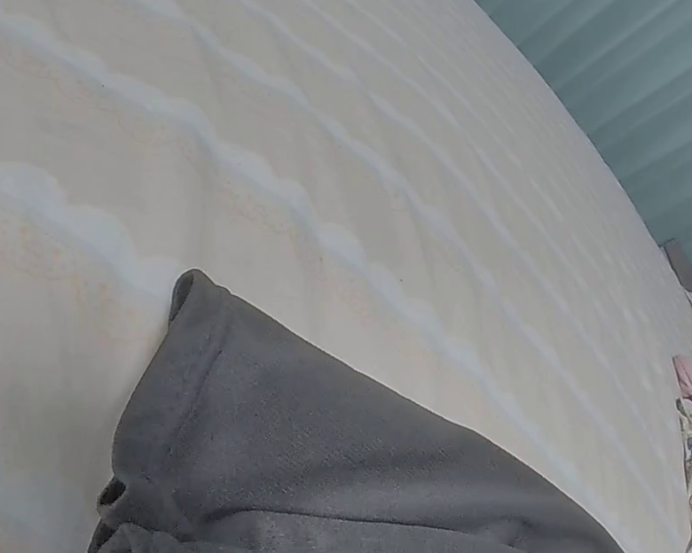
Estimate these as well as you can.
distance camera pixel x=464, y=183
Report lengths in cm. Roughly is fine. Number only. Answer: 36
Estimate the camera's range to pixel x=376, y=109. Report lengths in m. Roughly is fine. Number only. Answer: 0.32
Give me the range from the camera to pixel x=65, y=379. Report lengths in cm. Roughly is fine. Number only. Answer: 11
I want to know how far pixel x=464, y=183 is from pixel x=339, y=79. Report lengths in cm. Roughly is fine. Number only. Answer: 12
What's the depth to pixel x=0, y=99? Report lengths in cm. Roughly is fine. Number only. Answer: 13
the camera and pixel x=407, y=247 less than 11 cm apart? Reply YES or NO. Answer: NO
